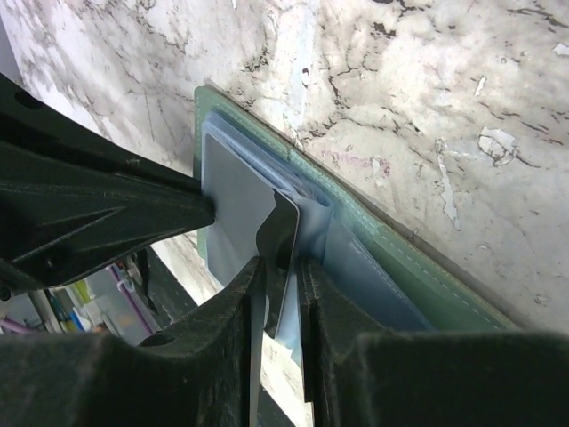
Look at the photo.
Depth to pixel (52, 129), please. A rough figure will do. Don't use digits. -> fifteen centimetres
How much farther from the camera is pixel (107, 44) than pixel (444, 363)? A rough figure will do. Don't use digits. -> twenty-one centimetres
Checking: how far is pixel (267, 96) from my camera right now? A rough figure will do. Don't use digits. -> fourteen centimetres
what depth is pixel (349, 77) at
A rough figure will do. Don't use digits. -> eleven centimetres
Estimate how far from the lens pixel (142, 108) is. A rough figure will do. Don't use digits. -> twenty-three centimetres
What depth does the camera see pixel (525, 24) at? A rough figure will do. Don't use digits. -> seven centimetres
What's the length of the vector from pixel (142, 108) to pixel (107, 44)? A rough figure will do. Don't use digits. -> five centimetres
